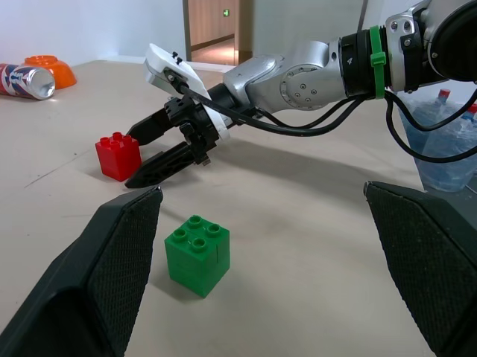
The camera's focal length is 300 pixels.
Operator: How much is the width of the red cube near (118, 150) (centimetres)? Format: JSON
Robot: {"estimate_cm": 4.1}
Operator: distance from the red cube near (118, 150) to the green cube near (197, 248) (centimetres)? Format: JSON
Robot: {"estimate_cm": 16.1}
